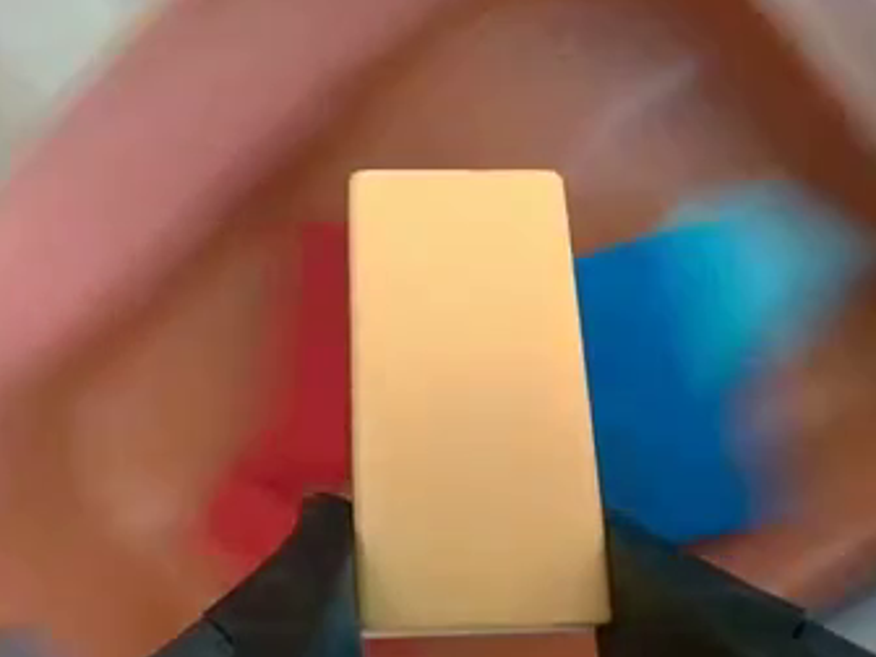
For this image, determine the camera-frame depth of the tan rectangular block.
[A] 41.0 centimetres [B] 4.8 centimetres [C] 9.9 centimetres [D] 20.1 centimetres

C

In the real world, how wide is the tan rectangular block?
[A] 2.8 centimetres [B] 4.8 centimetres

A

